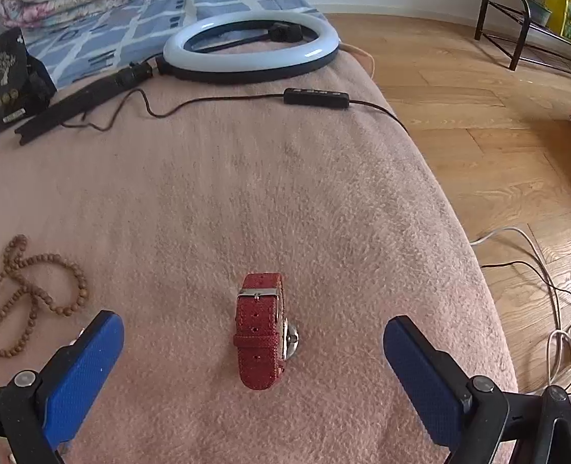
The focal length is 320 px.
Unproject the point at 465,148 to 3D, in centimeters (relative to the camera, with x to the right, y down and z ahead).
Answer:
(50.4, -22.3, 74.6)

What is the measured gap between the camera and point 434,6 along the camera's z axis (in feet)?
4.147

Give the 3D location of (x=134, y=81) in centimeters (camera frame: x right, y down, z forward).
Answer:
(-19.8, -20.1, 35.0)

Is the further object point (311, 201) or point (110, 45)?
point (110, 45)

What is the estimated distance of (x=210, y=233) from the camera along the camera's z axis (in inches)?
8.91

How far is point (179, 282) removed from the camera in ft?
0.673

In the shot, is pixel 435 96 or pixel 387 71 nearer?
pixel 435 96

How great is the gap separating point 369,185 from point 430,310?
0.359 ft

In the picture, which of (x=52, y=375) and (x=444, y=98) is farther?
(x=444, y=98)

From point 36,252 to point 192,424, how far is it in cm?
20.5

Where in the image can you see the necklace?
(27,301)

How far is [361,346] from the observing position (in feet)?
0.595

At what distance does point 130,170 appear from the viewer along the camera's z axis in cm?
26.8

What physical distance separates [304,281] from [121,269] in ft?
0.440

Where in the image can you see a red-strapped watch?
(263, 329)

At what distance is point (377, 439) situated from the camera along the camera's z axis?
0.151 metres

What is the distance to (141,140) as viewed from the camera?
29.2 cm

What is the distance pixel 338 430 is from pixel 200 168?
0.750 ft

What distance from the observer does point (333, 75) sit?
1.144 feet
